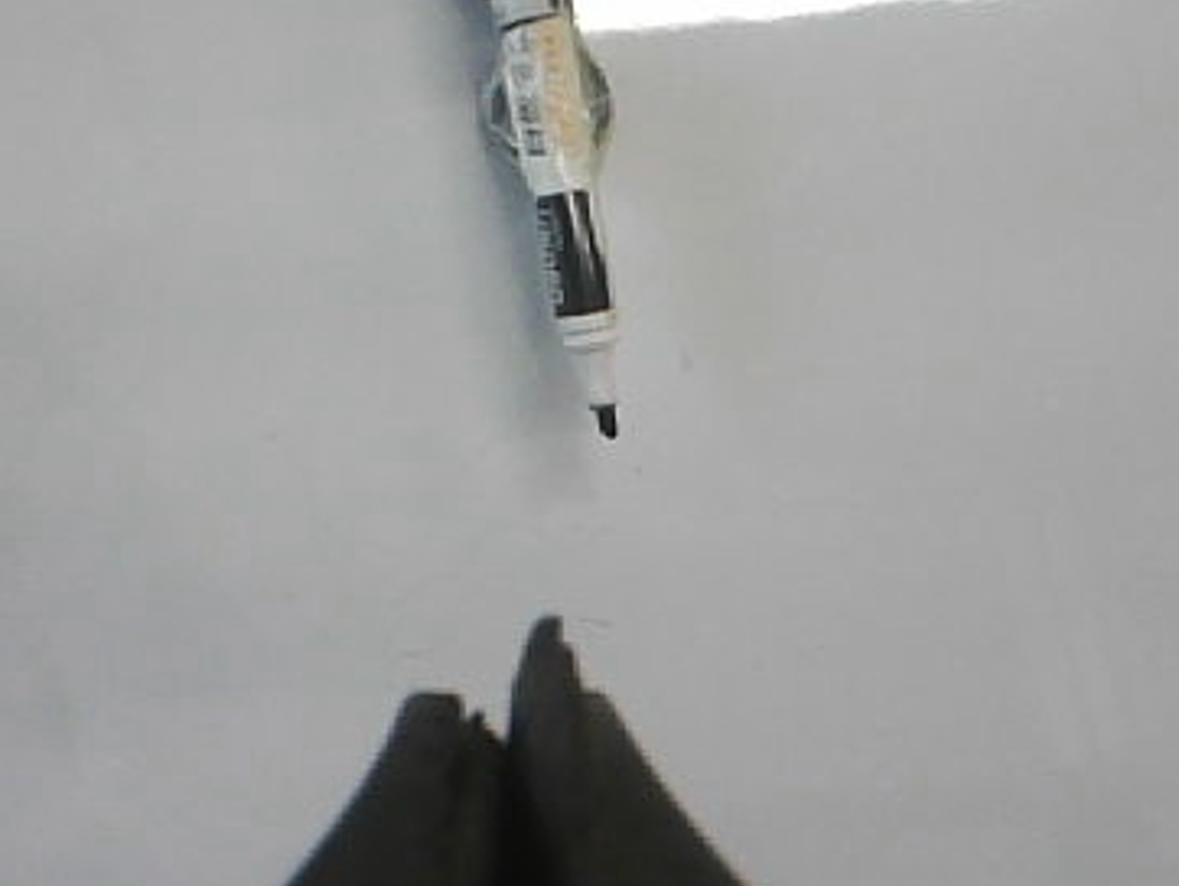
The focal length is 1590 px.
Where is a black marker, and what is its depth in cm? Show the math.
Position in the image: (552, 109)
Edge pixels: (502, 138), (602, 129)
Apparent size = √((602 - 502)² + (138 - 129)²) = 100 px
Real size ≈ 2.3 cm
Depth = focal length · real size / apparent size = 1590 · 2.3 / 100 = 36.6 cm
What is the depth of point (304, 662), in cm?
40.7
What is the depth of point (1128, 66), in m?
0.383
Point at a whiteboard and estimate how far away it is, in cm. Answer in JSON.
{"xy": [24, 399], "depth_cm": 39.2}
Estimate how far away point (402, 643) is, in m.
0.407
